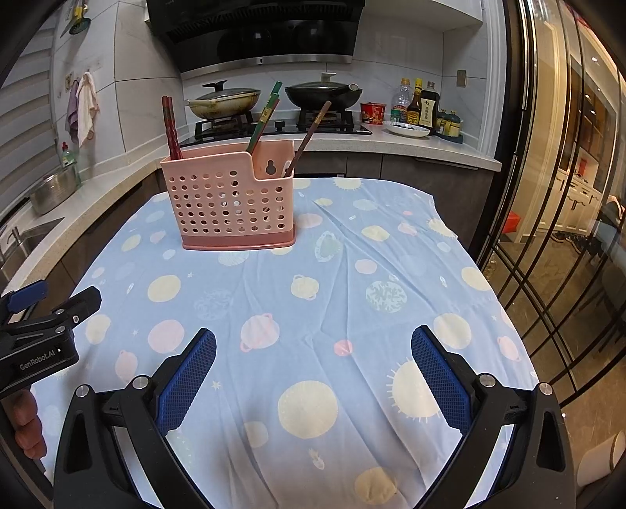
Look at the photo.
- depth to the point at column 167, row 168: 26 cm
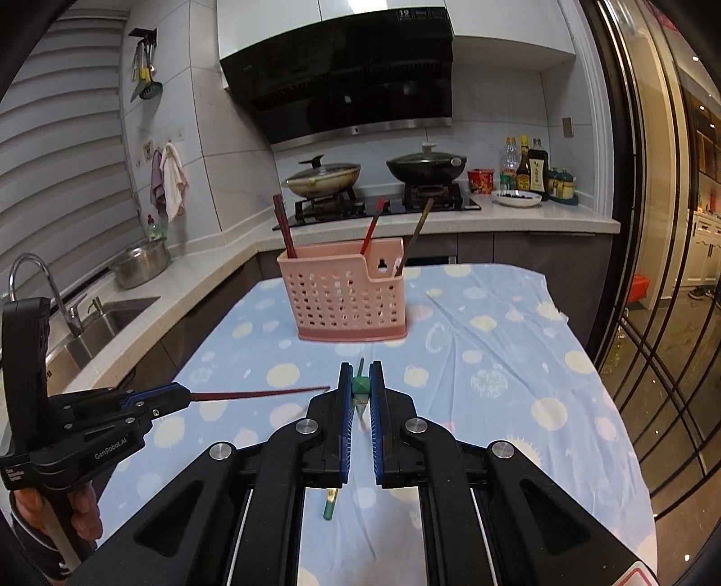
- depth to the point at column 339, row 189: 105 cm
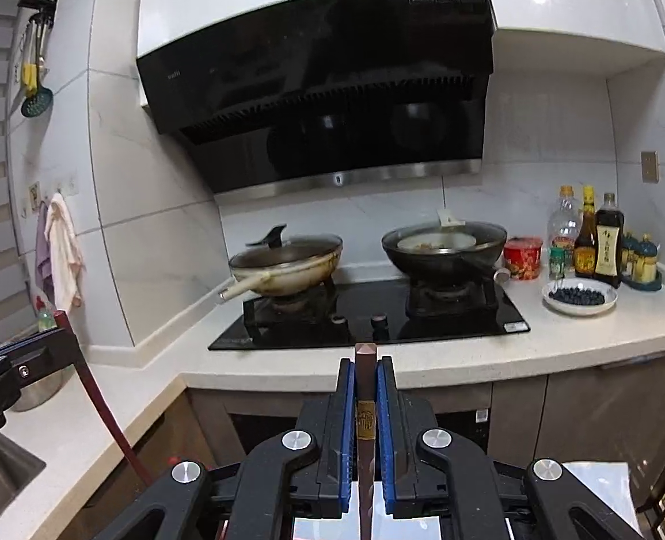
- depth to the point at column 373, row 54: 70 cm
